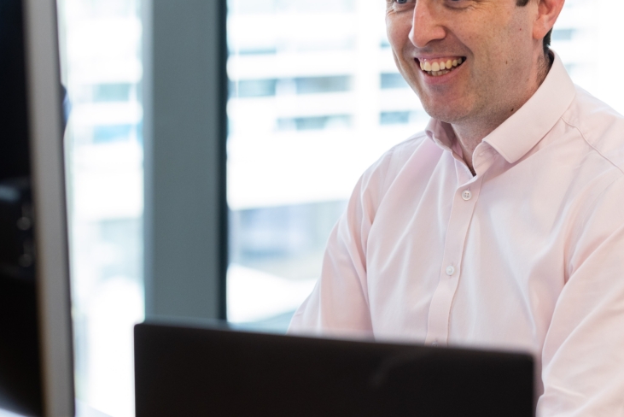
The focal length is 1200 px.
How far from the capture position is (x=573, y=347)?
1.40 meters

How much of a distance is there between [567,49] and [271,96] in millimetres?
810

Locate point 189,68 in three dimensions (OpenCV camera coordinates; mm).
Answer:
(-269, -308, 2680)

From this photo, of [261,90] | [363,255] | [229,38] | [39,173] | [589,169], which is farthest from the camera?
[261,90]

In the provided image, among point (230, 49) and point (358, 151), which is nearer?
point (230, 49)

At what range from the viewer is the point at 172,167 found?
271 cm

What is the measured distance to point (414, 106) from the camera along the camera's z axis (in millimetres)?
3468

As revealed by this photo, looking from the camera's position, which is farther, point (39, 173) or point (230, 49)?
point (230, 49)

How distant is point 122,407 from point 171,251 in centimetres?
101

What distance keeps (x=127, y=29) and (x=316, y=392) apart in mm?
2624

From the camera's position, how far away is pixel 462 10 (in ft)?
5.55

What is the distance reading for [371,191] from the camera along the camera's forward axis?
6.10ft

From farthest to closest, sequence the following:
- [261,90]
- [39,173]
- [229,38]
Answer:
[261,90] → [229,38] → [39,173]

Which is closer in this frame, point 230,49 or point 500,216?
point 500,216

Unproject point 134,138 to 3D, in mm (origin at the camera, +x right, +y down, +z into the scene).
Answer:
(-497, -196, 3434)

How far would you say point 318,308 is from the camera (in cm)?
185

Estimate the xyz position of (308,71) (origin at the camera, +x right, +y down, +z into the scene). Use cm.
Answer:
(-1, -38, 331)

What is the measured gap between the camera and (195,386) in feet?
2.85

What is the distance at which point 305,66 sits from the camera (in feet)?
10.8

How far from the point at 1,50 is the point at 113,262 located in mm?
2671

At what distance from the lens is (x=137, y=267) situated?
11.4 ft

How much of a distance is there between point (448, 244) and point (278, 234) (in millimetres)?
1797

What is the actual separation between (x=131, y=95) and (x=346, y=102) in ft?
1.95
